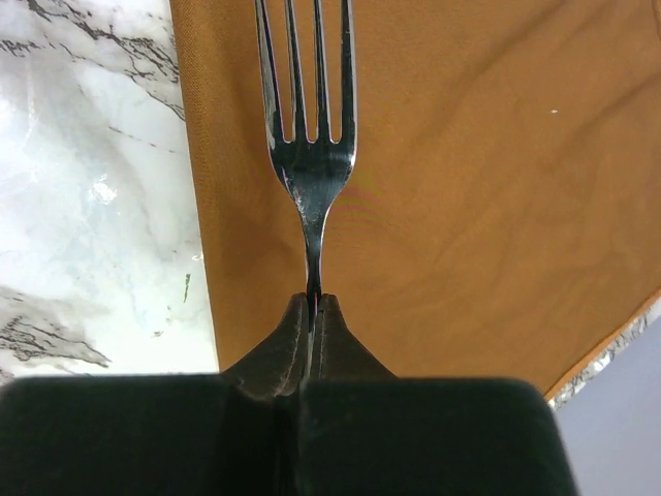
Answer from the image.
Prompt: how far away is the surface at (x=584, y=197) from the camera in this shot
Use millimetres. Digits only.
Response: 218

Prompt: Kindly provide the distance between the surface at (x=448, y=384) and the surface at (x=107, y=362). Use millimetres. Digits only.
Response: 177

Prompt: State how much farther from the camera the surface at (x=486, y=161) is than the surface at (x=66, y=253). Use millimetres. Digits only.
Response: 41

